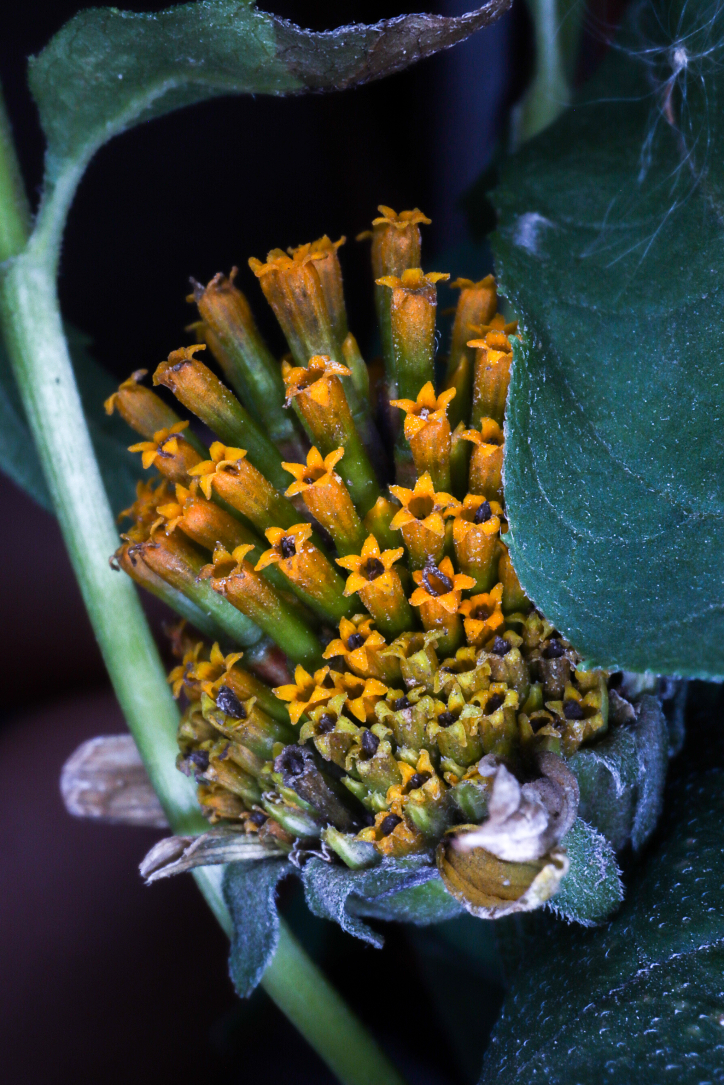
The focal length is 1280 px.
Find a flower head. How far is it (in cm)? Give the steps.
Pixel: (383, 629)
Edge pixels: (269, 255), (476, 912)
Size in pixels = sqrt((476 - 269)^2 + (912 - 255)^2) = 689 px
Real size ≈ 4.0 cm
Depth = focal length * real size / size in pixels = 1280 * 4.0 / 689 = 7.4 cm
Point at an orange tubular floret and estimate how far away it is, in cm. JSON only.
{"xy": [298, 301], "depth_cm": 7.8}
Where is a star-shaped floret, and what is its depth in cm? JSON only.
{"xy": [413, 279], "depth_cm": 7.7}
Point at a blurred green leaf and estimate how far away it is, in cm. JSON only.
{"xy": [253, 918], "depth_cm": 7.4}
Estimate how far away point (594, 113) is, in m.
0.096
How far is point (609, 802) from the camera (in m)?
0.072
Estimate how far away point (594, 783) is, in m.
0.071
